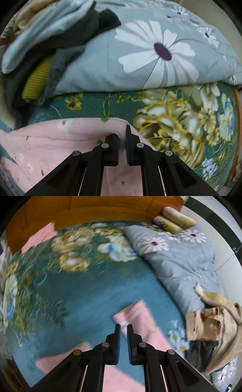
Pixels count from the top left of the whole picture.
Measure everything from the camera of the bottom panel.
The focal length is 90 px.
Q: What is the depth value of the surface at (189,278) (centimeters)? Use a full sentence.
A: In this image, the depth of the surface at (189,278) is roughly 30.4 centimeters.
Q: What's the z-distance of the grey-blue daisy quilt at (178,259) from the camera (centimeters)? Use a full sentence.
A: The distance from the camera to the grey-blue daisy quilt at (178,259) is 31.2 centimeters.
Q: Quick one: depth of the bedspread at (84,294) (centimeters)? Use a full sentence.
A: From the lens, the bedspread at (84,294) is about 24.1 centimeters away.
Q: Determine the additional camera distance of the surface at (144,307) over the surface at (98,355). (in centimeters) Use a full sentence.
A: How much farther the surface at (144,307) is than the surface at (98,355) from the camera: 16.3 centimeters.
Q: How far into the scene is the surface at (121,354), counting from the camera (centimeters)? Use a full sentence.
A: In camera coordinates, the surface at (121,354) has a depth of 20.0 centimeters.
